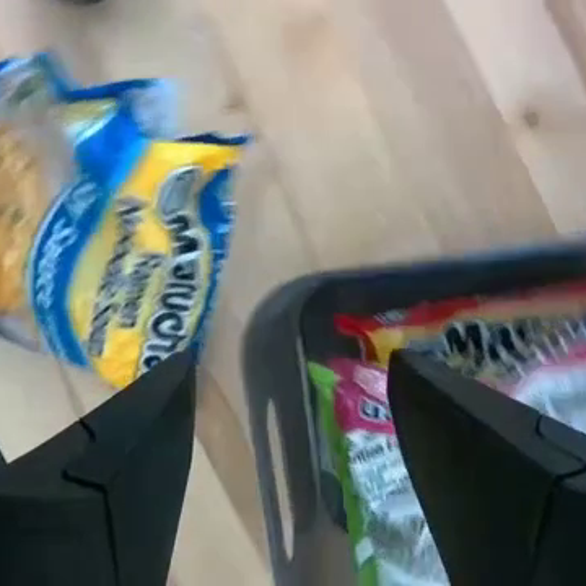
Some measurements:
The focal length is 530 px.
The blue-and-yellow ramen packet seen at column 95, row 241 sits 10 centimeters from the gripper's fingertips.
